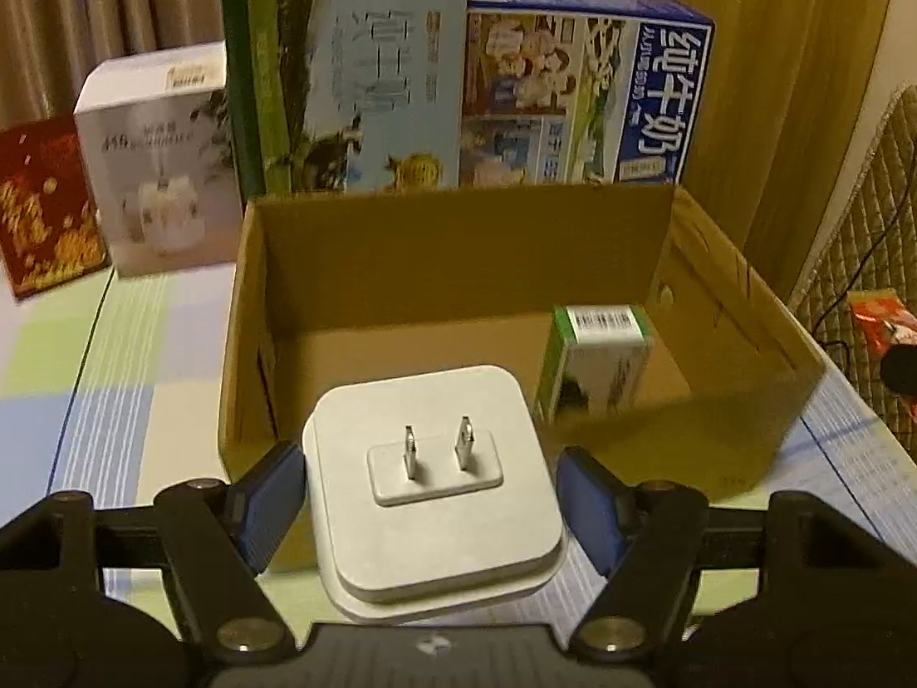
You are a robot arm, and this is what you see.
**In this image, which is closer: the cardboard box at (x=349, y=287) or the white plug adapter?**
the white plug adapter

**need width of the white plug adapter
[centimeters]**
5.5 cm

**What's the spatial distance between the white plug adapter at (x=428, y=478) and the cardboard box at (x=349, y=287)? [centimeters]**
34.8 cm

